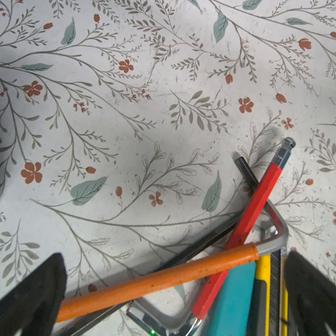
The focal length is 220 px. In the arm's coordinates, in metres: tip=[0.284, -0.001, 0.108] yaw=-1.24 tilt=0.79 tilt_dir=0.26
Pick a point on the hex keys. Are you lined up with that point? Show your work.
Hex keys: at (244, 225)
Where the gripper would land if lowered straight down: (164, 243)
Error right in the picture ≈ 0.065 m
Error up in the picture ≈ 0.013 m
Picture right, in the arm's axes = (cos(yaw), sin(yaw)) = (cos(-1.24), sin(-1.24)) = (0.325, -0.946)
Picture up, in the arm's axes = (-sin(yaw), cos(yaw)) = (0.946, 0.325)
Move = error right × picture right + error up × picture up = 0.065 × (0.325, -0.946) + 0.013 × (0.946, 0.325) = (0.033, -0.057) m
New position = tip + move = (0.284, -0.001) + (0.033, -0.057) = (0.317, -0.058) m
Length of the move = √(0.033² + (-0.057)²) = 0.066 m
Lined up (within 0.02 m)? 0.066 ≥ 0.02, so no
